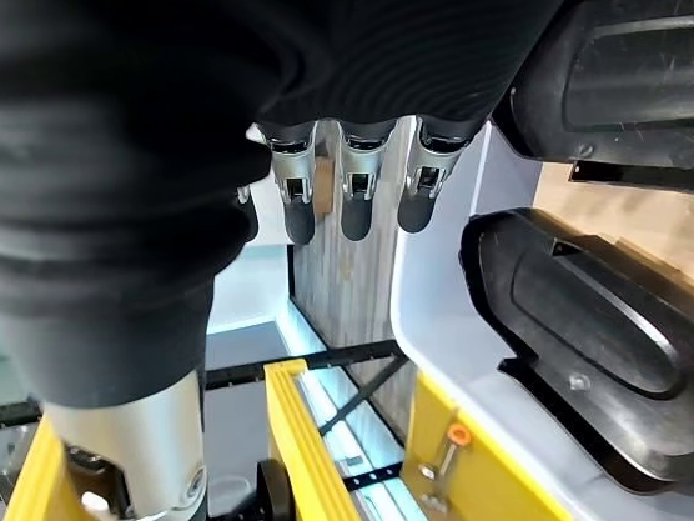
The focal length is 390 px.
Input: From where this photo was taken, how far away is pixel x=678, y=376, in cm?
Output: ~23.8 centimetres.
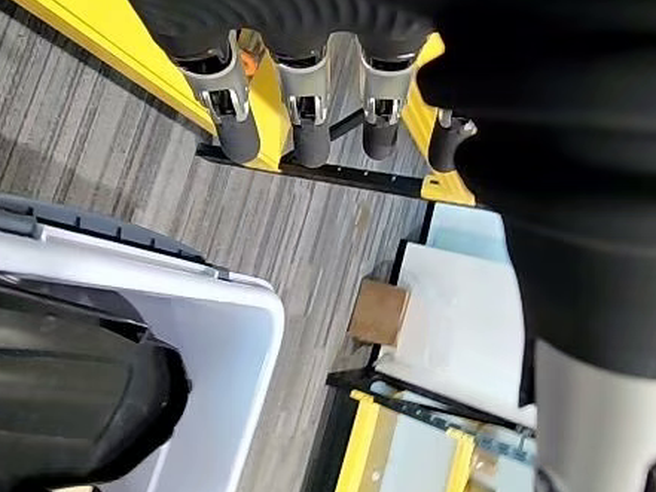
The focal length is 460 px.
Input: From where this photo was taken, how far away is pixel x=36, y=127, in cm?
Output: ~56.8 centimetres.
